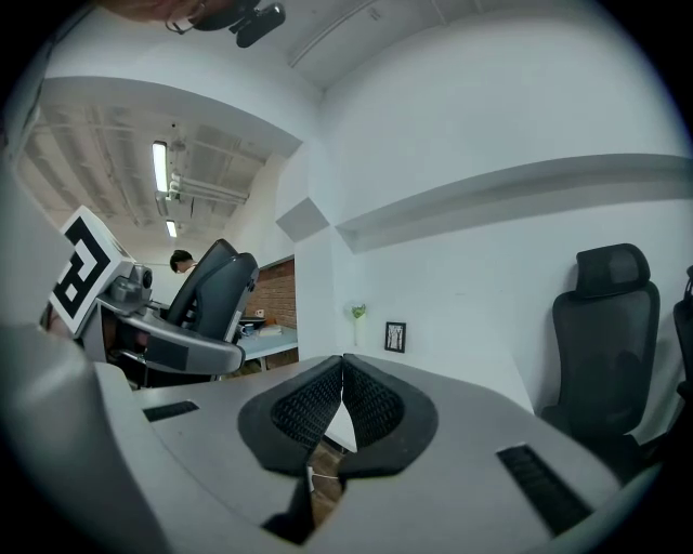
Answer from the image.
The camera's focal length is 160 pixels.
Report the depth value at point [349, 395]. Don't use digits.
Ninety-four millimetres
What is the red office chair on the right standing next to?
The chair is black, beside a white wall
camera to point [492, 308] distance pls
Don't use digits.
Five hundred thirty-seven millimetres
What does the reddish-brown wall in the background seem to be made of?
Brick
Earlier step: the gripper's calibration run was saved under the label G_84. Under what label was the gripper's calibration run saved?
The calibration run was saved under the label G_84.
Does the little plant at [356, 314] sit beyond the 1200 millimetres mark from the camera? Yes or no?
No
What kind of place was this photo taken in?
An indoor office or workspace
